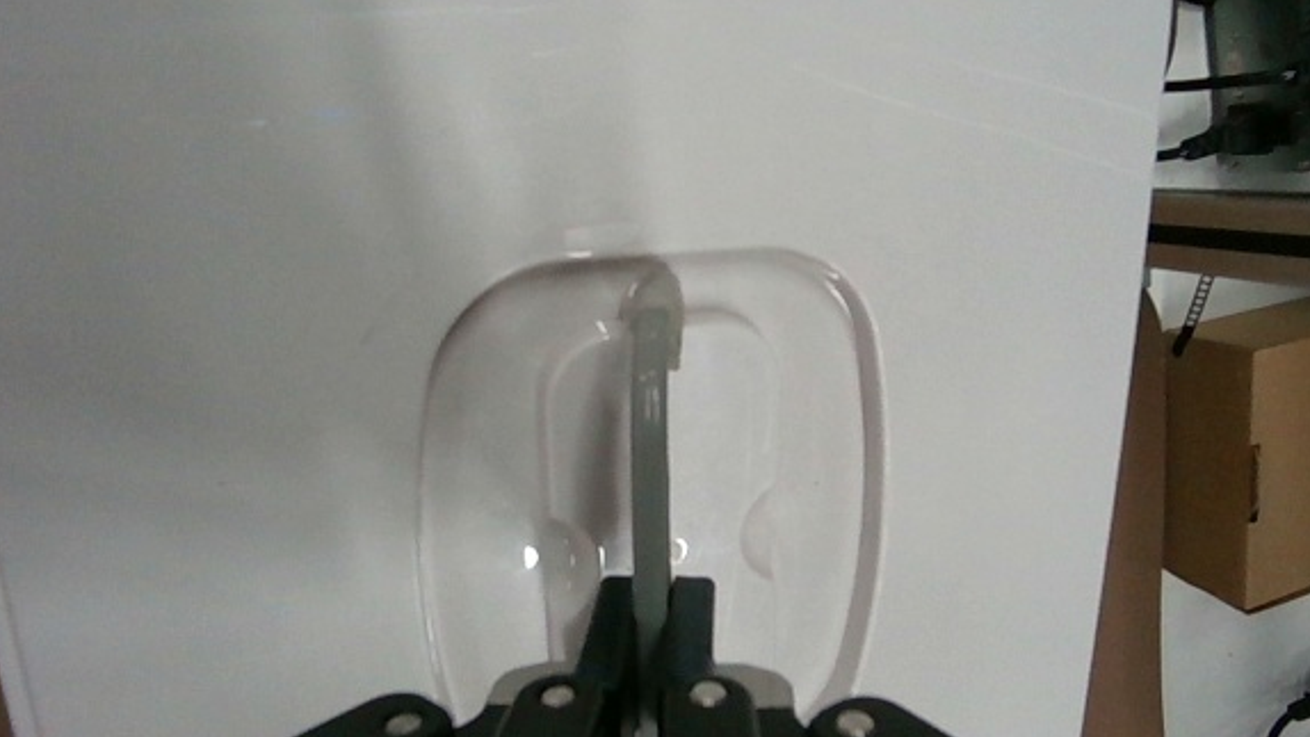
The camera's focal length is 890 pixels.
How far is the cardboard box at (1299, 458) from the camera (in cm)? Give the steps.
Real size ≈ 18.0 cm
Edge pixels: (1299, 302), (1299, 592)
Size in the image = 592 − 302 = 290 px
Depth = focal length × real size ÷ size in the image = 890 × 18.0 ÷ 290 = 55.2 cm
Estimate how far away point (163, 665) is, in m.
0.164
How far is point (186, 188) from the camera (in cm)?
14.7
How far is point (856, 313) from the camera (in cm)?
19.2
